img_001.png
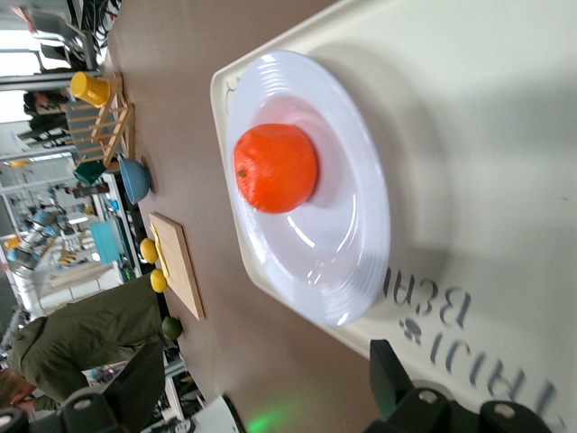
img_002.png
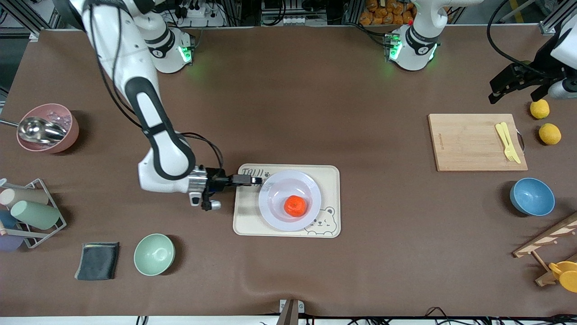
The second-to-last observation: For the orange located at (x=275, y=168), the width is 69 mm.
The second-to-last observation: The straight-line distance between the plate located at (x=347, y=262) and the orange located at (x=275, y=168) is 100 mm.
